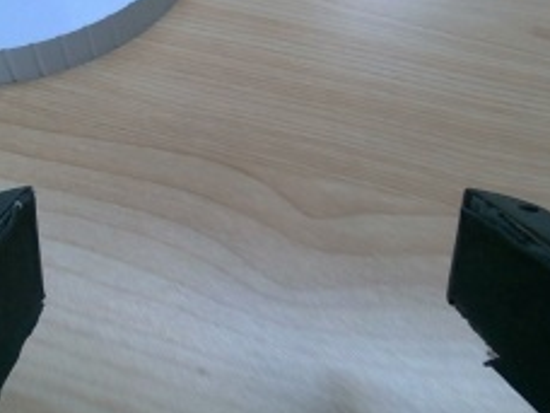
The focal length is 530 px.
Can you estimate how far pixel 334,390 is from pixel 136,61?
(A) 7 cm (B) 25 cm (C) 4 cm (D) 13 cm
(D) 13 cm

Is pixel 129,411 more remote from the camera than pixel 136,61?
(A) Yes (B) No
(B) No

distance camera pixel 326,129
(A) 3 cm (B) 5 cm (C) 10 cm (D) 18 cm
(D) 18 cm

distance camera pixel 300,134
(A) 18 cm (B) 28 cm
(A) 18 cm

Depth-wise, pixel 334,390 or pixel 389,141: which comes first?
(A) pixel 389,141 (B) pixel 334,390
(B) pixel 334,390

